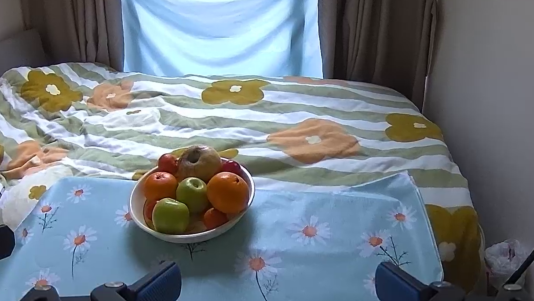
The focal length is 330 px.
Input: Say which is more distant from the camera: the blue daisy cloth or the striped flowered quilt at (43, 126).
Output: The striped flowered quilt
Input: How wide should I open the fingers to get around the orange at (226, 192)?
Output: 5.7 centimeters
